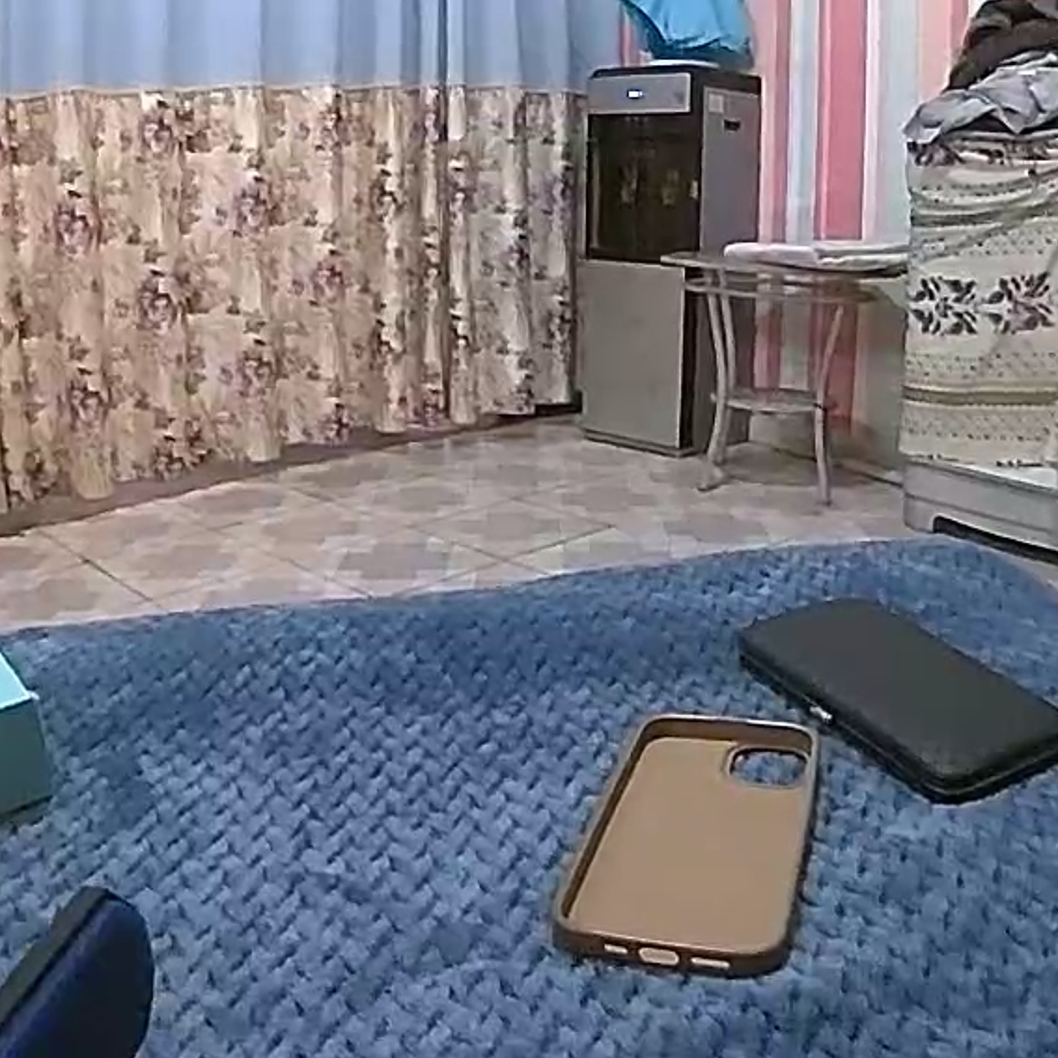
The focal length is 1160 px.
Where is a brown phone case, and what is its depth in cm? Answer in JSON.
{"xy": [683, 874], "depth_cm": 38.1}
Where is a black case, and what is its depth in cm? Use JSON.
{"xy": [870, 672], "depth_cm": 49.9}
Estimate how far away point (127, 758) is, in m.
0.438
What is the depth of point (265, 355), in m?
2.651
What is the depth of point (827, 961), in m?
0.333
